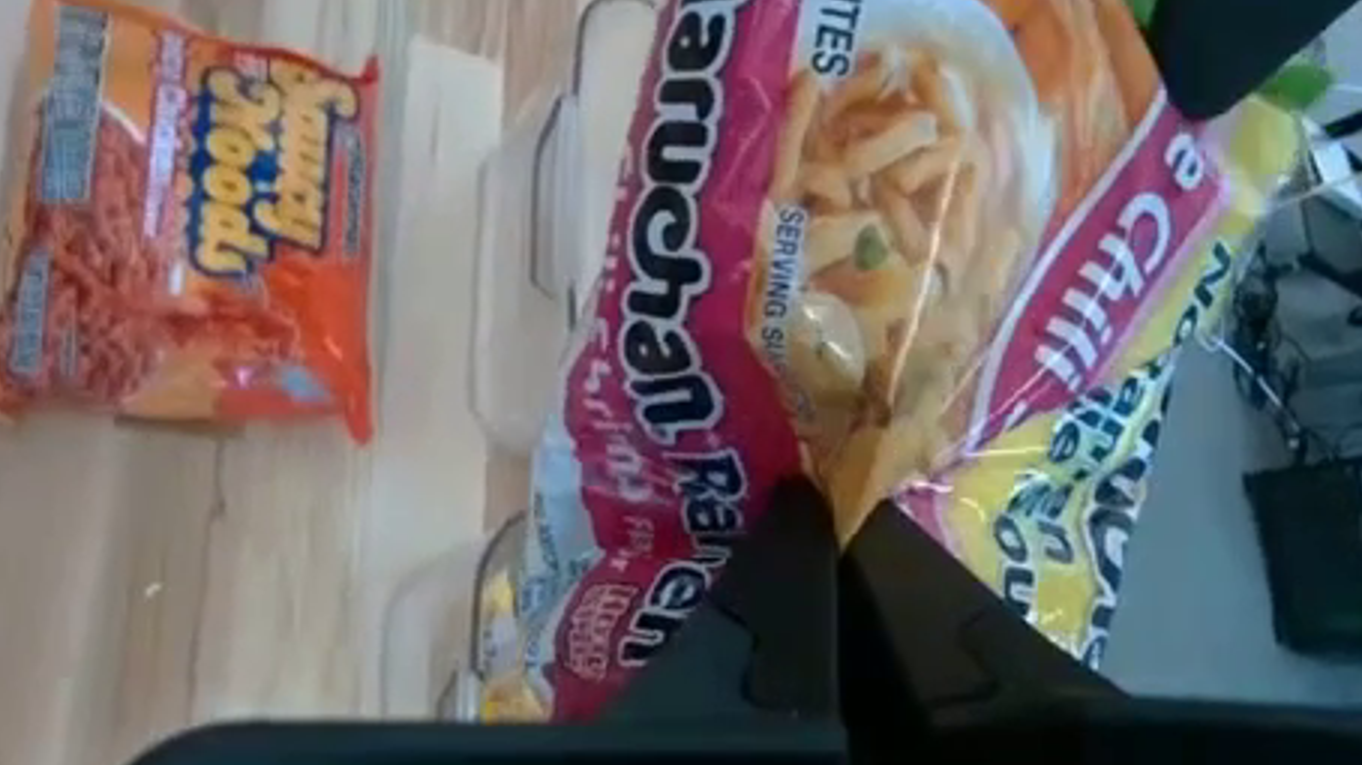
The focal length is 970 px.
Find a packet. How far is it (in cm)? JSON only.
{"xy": [178, 313], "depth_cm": 30.6}
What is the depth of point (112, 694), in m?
0.299
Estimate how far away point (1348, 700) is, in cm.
241.6
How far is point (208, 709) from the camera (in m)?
0.314
